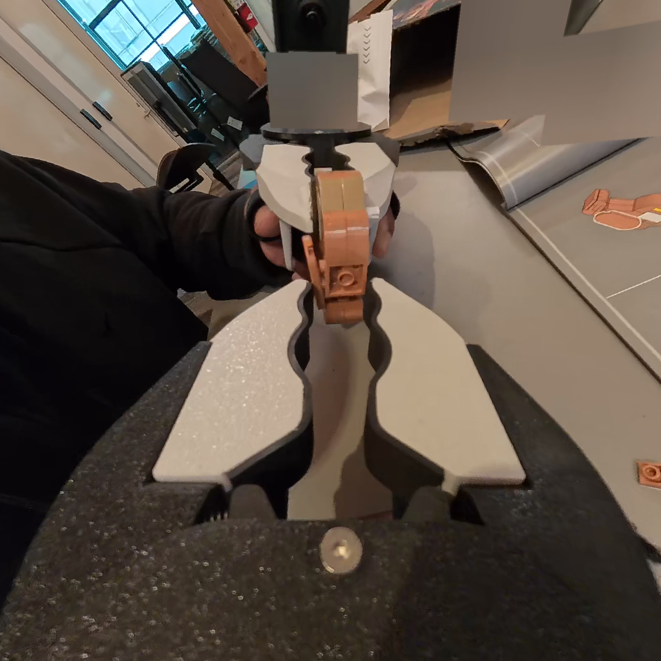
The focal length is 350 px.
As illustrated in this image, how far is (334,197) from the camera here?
0.401ft

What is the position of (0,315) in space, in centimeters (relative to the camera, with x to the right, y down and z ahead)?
(-22.2, -1.2, 24.3)

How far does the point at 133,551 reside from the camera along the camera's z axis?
0.056 m

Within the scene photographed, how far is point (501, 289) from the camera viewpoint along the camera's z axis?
210 millimetres

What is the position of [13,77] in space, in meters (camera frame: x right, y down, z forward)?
(-2.129, -1.720, 2.321)

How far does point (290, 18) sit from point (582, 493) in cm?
25.7

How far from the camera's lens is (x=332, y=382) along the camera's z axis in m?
0.247

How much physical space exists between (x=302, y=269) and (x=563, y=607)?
7.59 inches

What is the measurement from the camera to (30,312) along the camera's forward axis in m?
0.257

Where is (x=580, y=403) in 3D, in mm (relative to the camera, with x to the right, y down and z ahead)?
(113, 32, 157)

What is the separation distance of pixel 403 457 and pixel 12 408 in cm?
26.0

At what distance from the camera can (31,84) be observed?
7.946 ft

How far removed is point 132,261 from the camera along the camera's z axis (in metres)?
0.342

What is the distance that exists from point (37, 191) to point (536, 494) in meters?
0.421

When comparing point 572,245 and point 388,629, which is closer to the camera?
point 388,629

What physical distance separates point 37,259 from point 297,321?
28.8cm

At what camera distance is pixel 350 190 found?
12.3 centimetres

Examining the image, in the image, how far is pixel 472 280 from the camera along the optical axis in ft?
0.740

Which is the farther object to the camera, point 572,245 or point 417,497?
point 572,245

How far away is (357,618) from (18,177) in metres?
0.423
